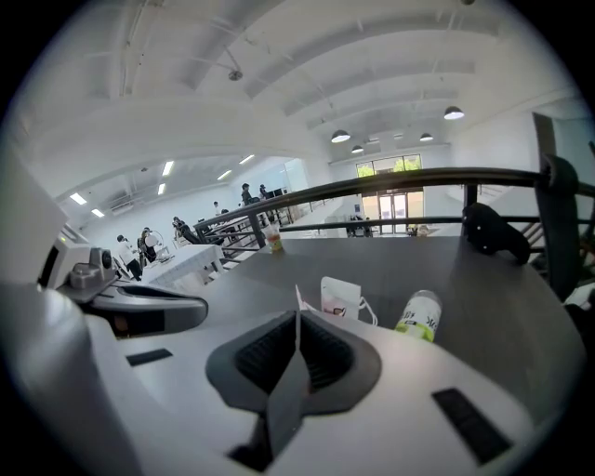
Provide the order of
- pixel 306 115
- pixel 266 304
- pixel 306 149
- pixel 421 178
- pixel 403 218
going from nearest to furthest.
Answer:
pixel 266 304 < pixel 421 178 < pixel 403 218 < pixel 306 115 < pixel 306 149

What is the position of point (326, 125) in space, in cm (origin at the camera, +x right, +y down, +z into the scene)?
(108.9, -443.0, 447.9)

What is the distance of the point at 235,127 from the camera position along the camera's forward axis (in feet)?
7.979

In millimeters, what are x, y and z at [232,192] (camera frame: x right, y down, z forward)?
(-3047, -2239, 6015)

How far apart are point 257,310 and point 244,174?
6.548 meters

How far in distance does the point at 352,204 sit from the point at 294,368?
7.620 meters

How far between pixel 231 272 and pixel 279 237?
0.305 m

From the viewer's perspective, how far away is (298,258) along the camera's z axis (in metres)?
0.613

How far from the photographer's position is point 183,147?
5.454 ft

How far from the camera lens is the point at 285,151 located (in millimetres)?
3834

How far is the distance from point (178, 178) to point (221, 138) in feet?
12.867

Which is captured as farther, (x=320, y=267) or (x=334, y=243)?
(x=334, y=243)

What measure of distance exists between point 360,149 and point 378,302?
683.9 centimetres

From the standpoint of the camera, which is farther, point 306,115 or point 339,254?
point 306,115

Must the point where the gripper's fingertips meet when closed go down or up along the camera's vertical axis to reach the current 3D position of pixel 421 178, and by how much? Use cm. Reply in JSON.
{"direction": "up", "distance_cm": 33.1}

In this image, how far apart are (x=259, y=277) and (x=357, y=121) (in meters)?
6.458

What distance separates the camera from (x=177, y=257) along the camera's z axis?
1282 mm

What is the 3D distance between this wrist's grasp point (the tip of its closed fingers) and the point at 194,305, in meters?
0.090

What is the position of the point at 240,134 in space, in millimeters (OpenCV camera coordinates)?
(-1289, -2369, 2555)

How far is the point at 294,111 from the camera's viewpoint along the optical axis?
134.82 inches

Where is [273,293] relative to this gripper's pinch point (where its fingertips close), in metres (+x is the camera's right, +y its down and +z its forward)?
(-0.070, 0.111, 0.317)

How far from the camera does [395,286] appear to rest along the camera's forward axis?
0.319m

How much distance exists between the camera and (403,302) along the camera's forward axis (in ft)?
0.870

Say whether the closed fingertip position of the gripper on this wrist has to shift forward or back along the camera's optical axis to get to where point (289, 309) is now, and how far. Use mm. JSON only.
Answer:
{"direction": "forward", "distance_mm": 240}

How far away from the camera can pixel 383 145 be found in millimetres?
4700

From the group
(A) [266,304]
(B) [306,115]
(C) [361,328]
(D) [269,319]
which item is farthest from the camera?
(B) [306,115]

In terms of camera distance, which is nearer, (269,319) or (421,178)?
(269,319)
